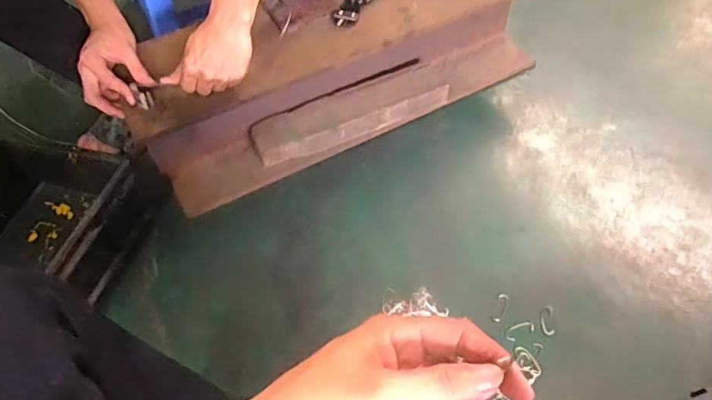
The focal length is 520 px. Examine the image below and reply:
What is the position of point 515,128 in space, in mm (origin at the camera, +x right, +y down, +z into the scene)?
(280, -127, 913)

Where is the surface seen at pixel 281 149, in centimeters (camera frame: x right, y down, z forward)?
(-12.4, -8.3, 84.5)

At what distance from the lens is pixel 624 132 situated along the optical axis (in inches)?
35.51

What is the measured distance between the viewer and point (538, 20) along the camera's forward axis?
109.5cm

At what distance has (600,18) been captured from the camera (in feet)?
3.570

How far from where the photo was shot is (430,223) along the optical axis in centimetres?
81.1

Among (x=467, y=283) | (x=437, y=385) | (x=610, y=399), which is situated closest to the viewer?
(x=437, y=385)

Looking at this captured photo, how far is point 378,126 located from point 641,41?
580 mm

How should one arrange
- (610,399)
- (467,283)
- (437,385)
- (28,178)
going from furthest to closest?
1. (28,178)
2. (467,283)
3. (610,399)
4. (437,385)

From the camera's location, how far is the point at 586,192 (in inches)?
32.88

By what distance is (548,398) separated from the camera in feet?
2.172

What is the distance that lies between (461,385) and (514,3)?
3.517 ft

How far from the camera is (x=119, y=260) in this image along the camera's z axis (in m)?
0.784

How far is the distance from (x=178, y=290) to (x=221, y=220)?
130 mm

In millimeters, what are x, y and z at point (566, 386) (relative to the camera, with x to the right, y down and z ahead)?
(263, 233, 670)

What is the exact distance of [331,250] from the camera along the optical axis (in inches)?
30.74

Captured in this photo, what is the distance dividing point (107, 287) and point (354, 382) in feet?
2.096

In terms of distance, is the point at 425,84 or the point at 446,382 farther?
the point at 425,84

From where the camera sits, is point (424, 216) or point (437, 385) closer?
point (437, 385)

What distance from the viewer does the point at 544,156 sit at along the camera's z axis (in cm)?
87.7

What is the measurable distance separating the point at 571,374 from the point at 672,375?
0.119 meters

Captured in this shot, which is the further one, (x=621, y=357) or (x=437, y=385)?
(x=621, y=357)

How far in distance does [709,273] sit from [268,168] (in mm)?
675
